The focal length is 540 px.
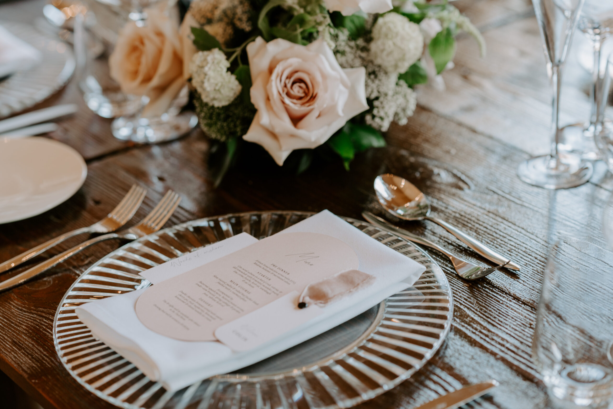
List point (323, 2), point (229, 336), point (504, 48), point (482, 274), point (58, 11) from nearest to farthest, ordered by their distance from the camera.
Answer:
point (229, 336), point (482, 274), point (323, 2), point (504, 48), point (58, 11)

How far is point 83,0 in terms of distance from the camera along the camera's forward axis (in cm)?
135

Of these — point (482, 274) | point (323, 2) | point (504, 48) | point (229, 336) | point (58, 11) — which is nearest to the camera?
point (229, 336)

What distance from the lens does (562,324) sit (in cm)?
46

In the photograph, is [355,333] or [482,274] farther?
[482,274]

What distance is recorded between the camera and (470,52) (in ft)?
3.98

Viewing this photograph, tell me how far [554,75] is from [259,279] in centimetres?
52

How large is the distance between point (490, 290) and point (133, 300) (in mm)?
366

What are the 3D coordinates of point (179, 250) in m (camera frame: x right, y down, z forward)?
(-0.15, 0.05, 0.63)

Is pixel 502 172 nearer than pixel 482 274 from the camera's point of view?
No

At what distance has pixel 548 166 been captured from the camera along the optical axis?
796 millimetres

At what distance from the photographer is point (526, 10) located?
1.42 m

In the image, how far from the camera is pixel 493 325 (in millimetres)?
535

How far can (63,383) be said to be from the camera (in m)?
0.49

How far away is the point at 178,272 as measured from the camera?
0.56m

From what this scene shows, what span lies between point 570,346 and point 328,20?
19.8 inches

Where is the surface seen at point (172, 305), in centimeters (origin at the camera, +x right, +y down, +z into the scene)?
(-12, 9, 51)

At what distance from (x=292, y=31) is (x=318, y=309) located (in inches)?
16.4

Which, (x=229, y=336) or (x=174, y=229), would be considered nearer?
(x=229, y=336)

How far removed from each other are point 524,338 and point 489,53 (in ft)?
2.78

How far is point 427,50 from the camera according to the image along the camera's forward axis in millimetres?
840

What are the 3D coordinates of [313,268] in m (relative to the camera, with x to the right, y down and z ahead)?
(0.01, 0.06, 0.55)

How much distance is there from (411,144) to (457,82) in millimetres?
269
